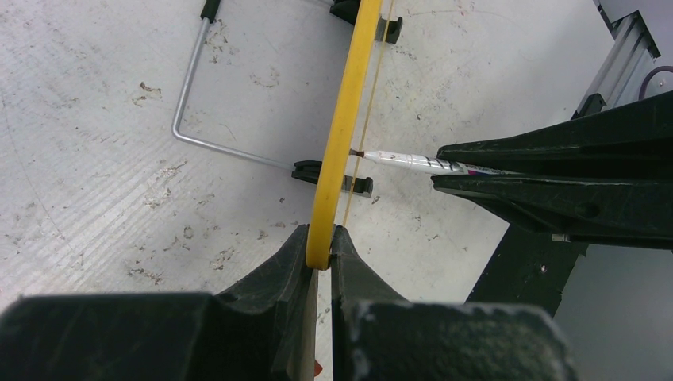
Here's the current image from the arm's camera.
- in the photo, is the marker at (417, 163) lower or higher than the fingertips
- Higher.
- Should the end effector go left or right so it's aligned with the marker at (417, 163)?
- Right.
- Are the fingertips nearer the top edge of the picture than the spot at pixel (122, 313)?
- Yes.
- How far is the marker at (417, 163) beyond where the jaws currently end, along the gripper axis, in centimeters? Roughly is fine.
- 6 cm.
